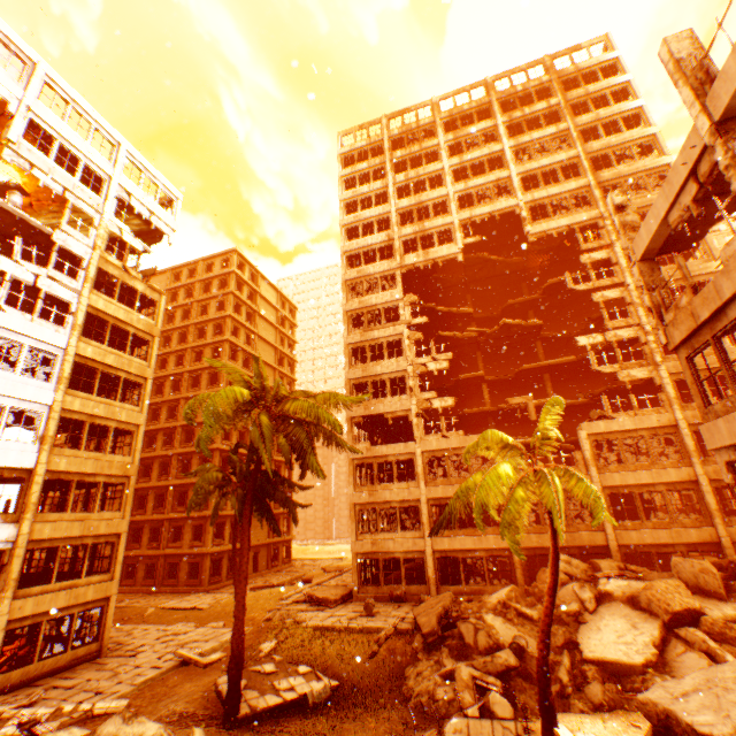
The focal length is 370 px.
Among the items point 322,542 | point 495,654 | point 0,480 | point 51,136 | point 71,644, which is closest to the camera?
point 495,654

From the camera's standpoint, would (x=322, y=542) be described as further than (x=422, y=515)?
Yes

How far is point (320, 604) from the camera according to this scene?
902 inches

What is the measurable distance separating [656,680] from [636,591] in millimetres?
4621

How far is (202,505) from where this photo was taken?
664 inches

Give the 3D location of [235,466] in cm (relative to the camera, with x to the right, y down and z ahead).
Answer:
(-605, 448, 1675)

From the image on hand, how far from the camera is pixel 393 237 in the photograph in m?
31.4

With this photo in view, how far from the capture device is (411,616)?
18.8 m

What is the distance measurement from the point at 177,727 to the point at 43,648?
1233 cm

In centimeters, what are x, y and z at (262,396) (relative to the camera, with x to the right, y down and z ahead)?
(-451, 121, 1576)

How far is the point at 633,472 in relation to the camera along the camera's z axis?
20688 mm

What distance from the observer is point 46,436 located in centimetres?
1748

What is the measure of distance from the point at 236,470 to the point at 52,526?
9.64 metres

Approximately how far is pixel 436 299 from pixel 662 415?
20333mm

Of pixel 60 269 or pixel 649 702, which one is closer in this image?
pixel 649 702

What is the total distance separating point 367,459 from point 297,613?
9921 millimetres

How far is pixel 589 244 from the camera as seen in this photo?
2594 centimetres

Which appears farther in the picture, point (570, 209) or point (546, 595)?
point (570, 209)

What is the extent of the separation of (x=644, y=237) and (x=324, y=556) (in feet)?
174

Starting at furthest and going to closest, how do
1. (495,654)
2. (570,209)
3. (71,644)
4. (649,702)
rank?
1. (570,209)
2. (71,644)
3. (495,654)
4. (649,702)

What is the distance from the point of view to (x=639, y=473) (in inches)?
810

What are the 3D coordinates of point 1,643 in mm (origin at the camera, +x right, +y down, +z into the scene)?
(-14704, 11057, 14773)

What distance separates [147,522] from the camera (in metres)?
36.4
